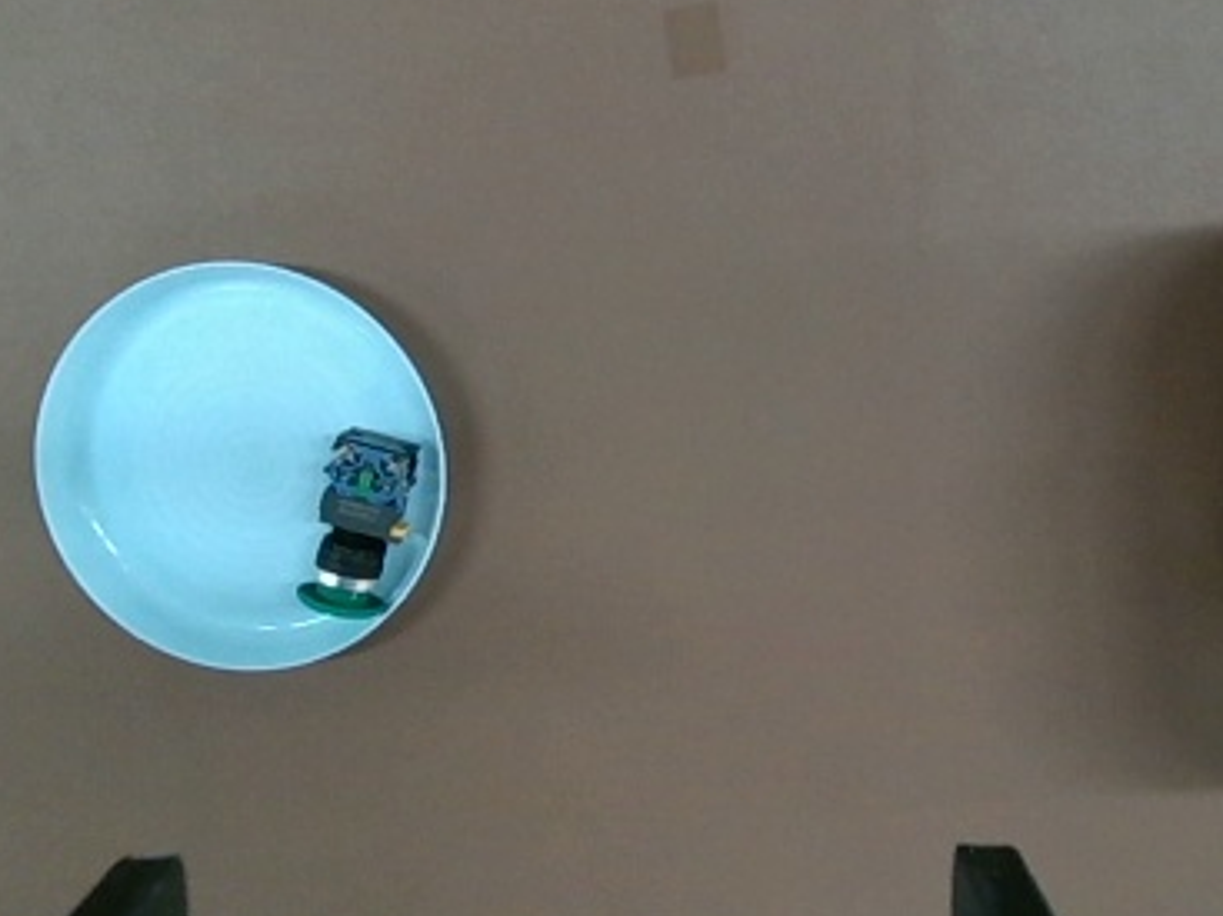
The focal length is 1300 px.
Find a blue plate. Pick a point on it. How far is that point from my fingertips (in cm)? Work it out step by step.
Where the fingertips would meet: pixel (579, 875), depth: about 16.4 cm
Blue plate: pixel (201, 391), depth: about 58.0 cm
Forward = object depth - fingertip depth = 58.0 - 16.4 = 41.6 cm
Right of the fingertips: about -19.6 cm
Down from the fingertips: about -6.0 cm
Distance = sqrt(forward^2 + right^2 + down^2) = sqrt(41.6^2 + (-19.6)^2 + (-6.0)^2) = 46.4 cm
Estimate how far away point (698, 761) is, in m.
0.595
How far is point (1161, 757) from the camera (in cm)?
58.5
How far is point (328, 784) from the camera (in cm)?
60.5
